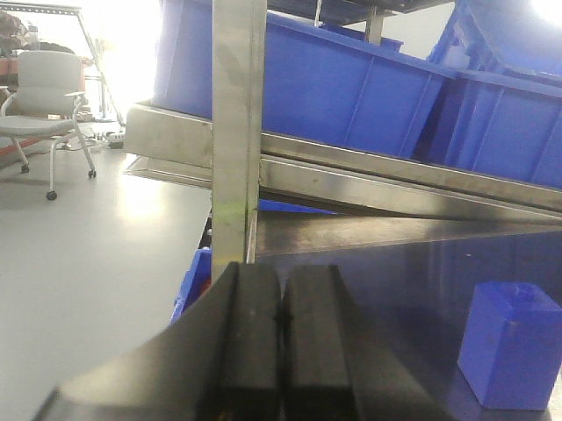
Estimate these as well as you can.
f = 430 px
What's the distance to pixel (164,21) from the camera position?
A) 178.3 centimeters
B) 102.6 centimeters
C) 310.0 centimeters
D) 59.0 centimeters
D
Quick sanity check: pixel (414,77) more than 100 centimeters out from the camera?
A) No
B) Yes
A
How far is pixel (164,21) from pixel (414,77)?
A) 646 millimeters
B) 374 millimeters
B
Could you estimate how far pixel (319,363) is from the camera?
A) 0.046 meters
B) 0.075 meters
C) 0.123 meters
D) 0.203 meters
B
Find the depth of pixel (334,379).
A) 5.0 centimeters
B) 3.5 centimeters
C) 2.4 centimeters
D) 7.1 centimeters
D
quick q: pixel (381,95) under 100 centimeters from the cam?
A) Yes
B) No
A
